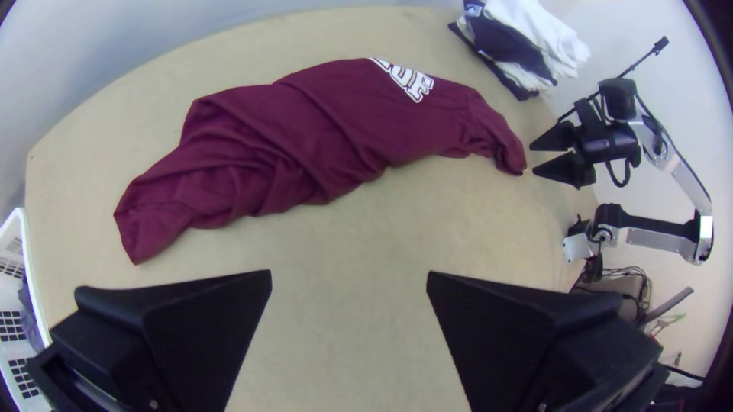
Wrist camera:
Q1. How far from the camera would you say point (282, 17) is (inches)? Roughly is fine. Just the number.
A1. 16

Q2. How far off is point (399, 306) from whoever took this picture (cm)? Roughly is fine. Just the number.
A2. 30

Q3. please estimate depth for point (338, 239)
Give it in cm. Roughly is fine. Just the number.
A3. 31

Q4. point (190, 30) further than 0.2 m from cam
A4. Yes.

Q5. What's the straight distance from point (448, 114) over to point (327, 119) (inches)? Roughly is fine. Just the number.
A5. 8

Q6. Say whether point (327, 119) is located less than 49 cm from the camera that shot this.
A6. Yes.

